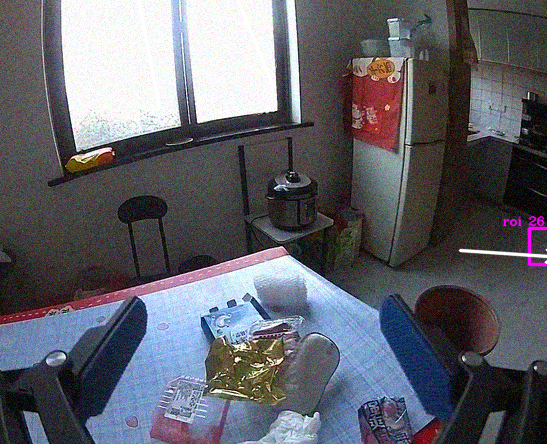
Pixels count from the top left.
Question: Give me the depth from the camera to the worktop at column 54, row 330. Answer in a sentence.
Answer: The depth is 22.1 inches.

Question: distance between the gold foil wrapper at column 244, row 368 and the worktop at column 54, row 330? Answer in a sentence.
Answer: That's roughly 21.3 inches.

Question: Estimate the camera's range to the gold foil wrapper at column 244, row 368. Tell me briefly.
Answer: Maybe 17.4 inches.

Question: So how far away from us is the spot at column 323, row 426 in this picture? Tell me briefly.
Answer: About 15.4 inches.

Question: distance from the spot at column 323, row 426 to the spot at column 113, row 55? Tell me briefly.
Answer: Close to 66.2 inches.

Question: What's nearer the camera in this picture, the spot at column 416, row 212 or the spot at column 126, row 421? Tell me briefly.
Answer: Looks like the spot at column 126, row 421.

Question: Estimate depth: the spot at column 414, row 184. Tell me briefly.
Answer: Looks like 65.0 inches.

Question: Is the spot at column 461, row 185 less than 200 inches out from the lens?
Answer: Yes.

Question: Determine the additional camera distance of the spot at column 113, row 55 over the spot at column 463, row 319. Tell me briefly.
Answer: by 18.1 inches

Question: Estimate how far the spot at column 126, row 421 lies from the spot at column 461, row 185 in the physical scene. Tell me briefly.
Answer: approx 99.6 inches

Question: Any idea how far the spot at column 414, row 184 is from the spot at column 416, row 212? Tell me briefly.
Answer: 8.7 inches or so.

